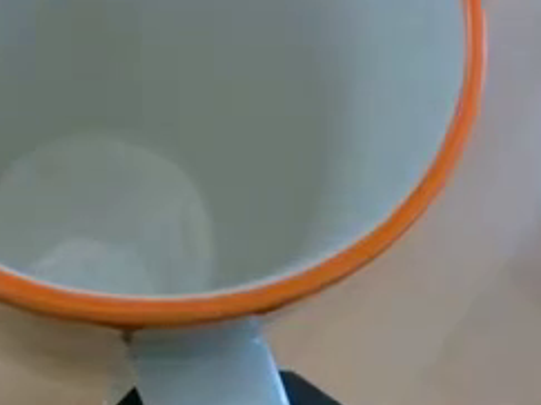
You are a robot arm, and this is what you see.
The spot at (303, 390) and the spot at (495, 172): which is further from the camera? Reply in plain English. Answer: The spot at (495, 172) sits farther back.
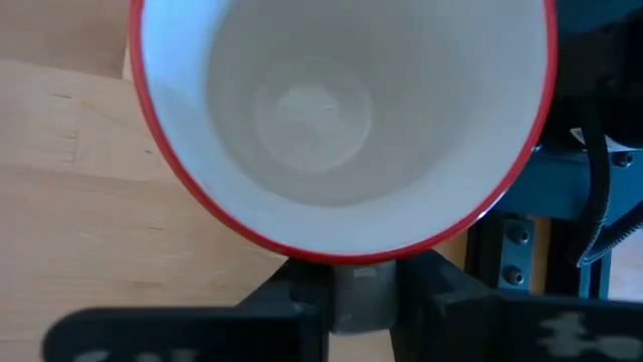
The spot at (116, 152) and the spot at (401, 276): which is further from the camera? Reply in plain English. Answer: The spot at (116, 152) sits farther back.
